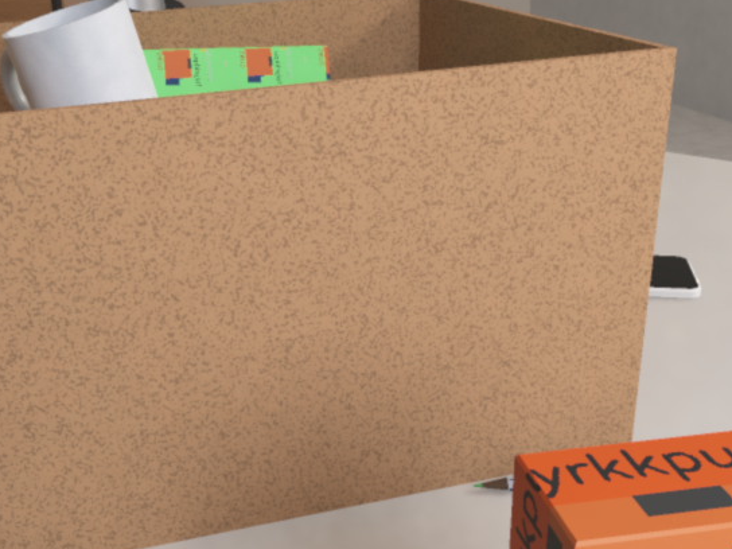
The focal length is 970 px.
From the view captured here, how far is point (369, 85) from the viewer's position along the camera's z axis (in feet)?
1.398

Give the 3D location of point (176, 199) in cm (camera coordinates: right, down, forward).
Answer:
(-8.1, -3.2, 41.4)

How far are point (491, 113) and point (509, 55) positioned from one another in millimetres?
178

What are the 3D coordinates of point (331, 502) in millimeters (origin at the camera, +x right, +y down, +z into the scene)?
(-18, 117, 500)

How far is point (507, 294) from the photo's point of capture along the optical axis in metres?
0.490

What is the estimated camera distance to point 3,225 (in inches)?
15.42

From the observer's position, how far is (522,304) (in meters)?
0.496

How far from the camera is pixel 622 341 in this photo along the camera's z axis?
0.526 metres

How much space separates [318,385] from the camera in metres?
0.472

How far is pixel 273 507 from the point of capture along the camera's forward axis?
488 millimetres

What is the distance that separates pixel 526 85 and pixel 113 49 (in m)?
0.211

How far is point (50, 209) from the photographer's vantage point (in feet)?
1.300

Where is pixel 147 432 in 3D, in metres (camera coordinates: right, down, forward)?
(-0.102, 0.074, 0.449)

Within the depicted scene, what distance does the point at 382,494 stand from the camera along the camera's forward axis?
0.509 metres
